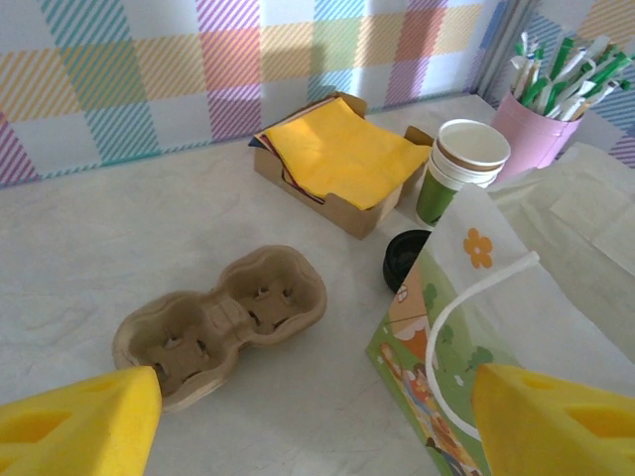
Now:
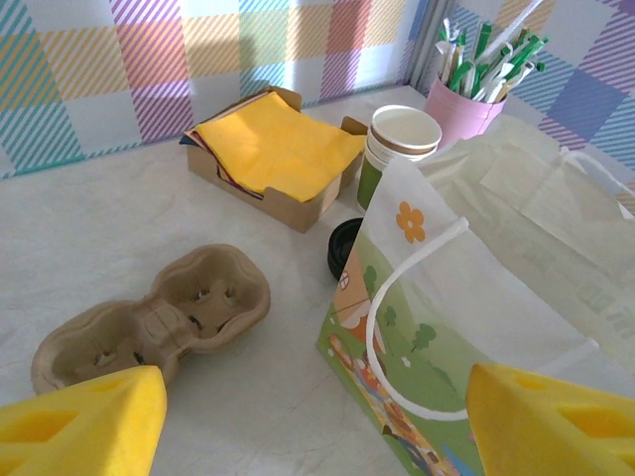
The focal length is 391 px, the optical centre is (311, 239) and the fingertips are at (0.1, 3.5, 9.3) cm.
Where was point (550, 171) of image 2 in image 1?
[627, 204]
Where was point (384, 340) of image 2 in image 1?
[438, 356]
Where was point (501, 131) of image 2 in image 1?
[577, 159]
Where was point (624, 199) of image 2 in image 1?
out of view
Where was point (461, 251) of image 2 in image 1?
[529, 283]
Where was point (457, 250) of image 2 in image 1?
[525, 282]
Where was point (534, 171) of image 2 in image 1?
[610, 202]
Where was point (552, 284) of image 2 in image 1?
[620, 318]
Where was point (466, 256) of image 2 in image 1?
[534, 289]
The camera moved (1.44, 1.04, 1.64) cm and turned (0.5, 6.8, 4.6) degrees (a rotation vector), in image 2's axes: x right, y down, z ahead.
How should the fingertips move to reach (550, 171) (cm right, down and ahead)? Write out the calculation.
Match in image 1: (627, 204)
Lens distortion: small
With the camera's turn undone = (627, 204) rotated by (-0.5, -6.8, -4.6) degrees = (553, 189)
Parallax in y = 189 - 171 = 18 px
Pixels from centre = 189 - 239 = -50 px
Depth = (focal length · move down - pixels from centre · move ahead) / parallax = (391 · 1.04 - (-50) · 1.64) / 18 = (406.64 - (-82)) / 18 = 488.64 / 18 = 27.1 cm
Right of the camera ≈ 16.7 cm
Down from the camera ≈ -4.8 cm
Offset = (right, down, depth) - fingertips = (16.7, -4.8, 27.1) - (0.1, 3.5, 9.3) = (16.6, -8.3, 17.8) cm
Between the fingers? no
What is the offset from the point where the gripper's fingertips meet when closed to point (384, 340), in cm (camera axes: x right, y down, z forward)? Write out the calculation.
Match in image 1: (438, 356)
Lens distortion: small, but the parallax is too slight for a reliable depth
Depth ≈ 29.4 cm
Right of the camera = (x - centre x) · depth / focal length = (384 - 311) · 29.4 / 391 = 5.5 cm
Down from the camera = (y - centre y) · depth / focal length = (340 - 239) · 29.4 / 391 = 7.6 cm
Offset = (right, down, depth) - fingertips = (5.5, 7.6, 29.4) - (0.1, 3.5, 9.3) = (5.4, 4.1, 20.1) cm
Between the fingers? no
